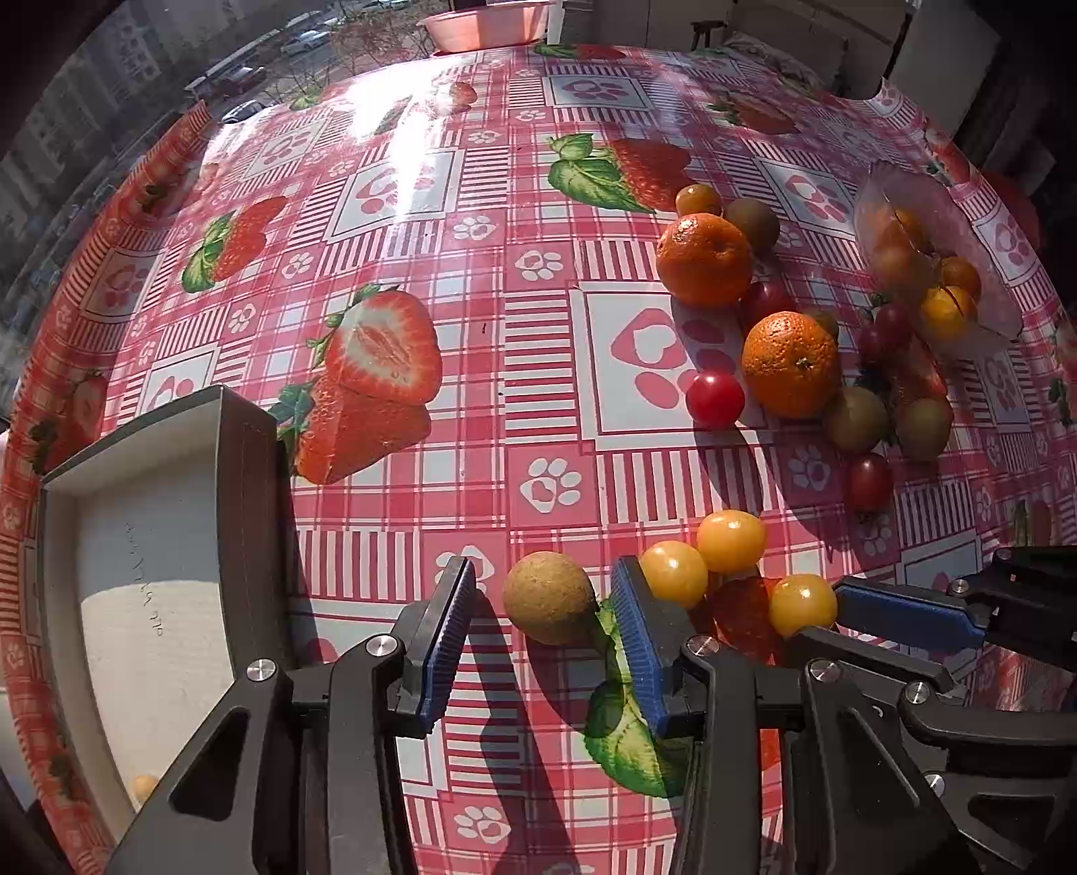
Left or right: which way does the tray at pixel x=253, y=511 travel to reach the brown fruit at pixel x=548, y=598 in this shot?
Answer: right
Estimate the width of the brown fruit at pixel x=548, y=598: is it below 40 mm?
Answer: yes
